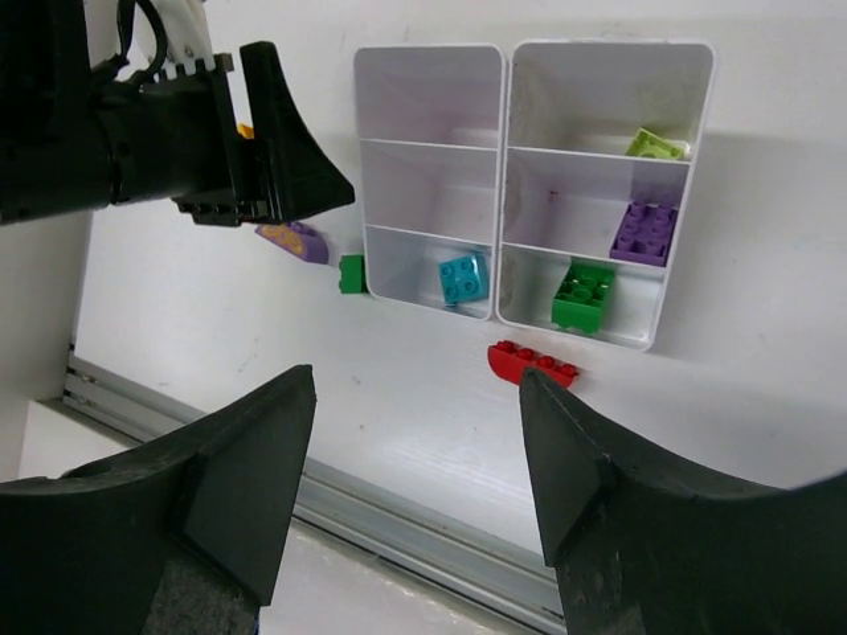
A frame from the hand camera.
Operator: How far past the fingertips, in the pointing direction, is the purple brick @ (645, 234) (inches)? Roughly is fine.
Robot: Roughly 7 in.
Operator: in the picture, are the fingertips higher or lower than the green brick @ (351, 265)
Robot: In the picture, the fingertips appear lower than the green brick @ (351, 265).
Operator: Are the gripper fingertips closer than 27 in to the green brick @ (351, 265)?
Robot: Yes
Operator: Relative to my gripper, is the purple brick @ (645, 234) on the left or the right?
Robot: Looks like right.
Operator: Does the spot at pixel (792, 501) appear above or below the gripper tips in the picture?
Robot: In the picture, the spot at pixel (792, 501) is below the gripper tips.
